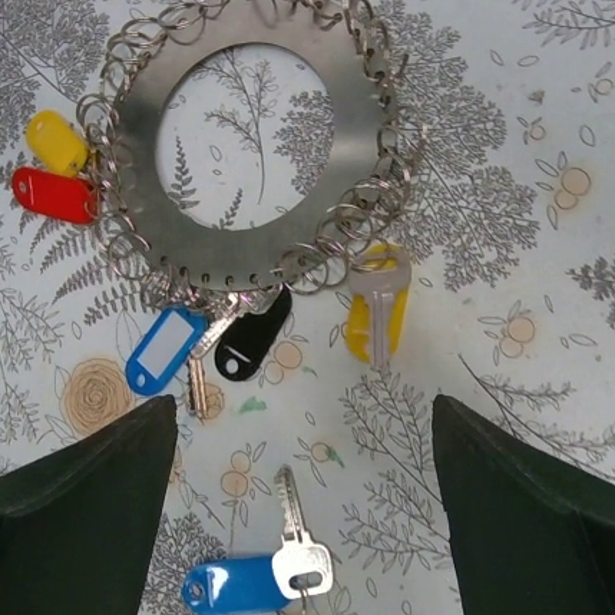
1. Image-space vertical direction needed to move the blue tag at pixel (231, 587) onto the yellow-tagged key at pixel (56, 144): up or down?
A: up
B: down
A
2. right or left: which way should the yellow-tagged key at pixel (56, 144) be moved, in this photo, to come into line with the gripper?
A: left
B: right
B
3. Relative to the yellow-tagged key at pixel (56, 144), where is the yellow key at pixel (359, 316) along the camera's left/right, up/down and forward/back axes?
A: left: 14 cm, up: 9 cm, back: 4 cm
B: right: 14 cm, up: 9 cm, back: 4 cm
C: left: 14 cm, down: 9 cm, back: 4 cm
D: right: 14 cm, down: 9 cm, back: 4 cm
D
